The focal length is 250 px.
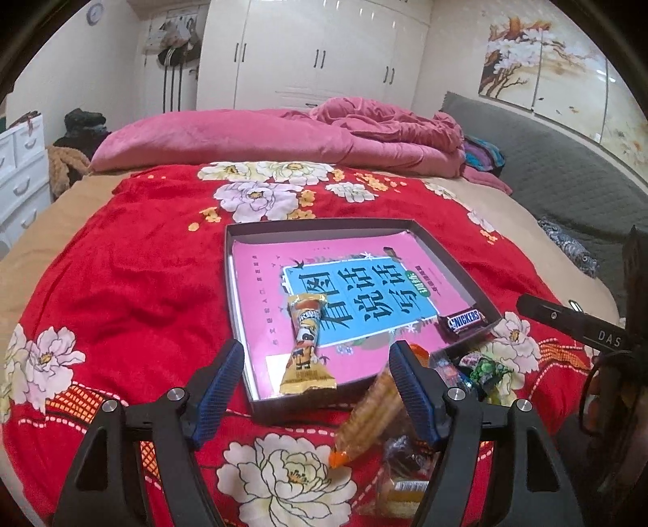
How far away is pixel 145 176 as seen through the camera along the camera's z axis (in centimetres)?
44.2

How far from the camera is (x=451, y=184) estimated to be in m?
0.881

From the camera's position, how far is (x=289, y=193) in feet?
1.382

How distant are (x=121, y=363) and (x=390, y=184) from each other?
63.4cm

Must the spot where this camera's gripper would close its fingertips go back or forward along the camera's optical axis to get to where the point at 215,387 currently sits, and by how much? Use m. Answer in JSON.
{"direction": "back", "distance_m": 0.052}

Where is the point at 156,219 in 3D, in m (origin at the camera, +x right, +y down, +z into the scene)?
(-0.257, -0.093, 0.328)

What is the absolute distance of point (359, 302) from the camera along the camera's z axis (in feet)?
0.912

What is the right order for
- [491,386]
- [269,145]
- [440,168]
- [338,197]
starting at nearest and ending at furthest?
[491,386] < [338,197] < [269,145] < [440,168]

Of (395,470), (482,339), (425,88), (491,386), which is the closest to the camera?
(395,470)

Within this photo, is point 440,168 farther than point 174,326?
Yes

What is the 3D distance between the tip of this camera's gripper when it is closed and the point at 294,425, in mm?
94

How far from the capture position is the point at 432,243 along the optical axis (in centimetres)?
37.1

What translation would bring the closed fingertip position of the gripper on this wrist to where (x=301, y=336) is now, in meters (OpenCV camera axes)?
(-0.013, 0.011, 0.060)

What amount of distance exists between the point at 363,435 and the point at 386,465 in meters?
0.044

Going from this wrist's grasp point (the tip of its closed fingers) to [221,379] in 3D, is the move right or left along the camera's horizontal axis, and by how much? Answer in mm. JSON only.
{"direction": "left", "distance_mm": 37}

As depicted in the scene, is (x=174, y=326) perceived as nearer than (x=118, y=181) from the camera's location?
Yes

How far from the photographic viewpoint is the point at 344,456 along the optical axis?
13.1 cm

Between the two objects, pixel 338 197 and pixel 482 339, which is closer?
pixel 482 339

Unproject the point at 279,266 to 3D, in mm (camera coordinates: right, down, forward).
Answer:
(-49, -14, 303)

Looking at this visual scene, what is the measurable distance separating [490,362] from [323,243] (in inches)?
10.33

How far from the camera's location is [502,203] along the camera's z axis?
90.7cm

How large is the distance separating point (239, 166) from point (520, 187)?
1636 mm

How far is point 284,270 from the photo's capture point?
29.9 cm

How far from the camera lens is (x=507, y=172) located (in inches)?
47.95

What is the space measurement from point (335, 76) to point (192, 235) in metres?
2.676

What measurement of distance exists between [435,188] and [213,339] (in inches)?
26.66

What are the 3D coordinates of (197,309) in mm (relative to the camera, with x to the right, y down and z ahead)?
(-125, 32, 232)
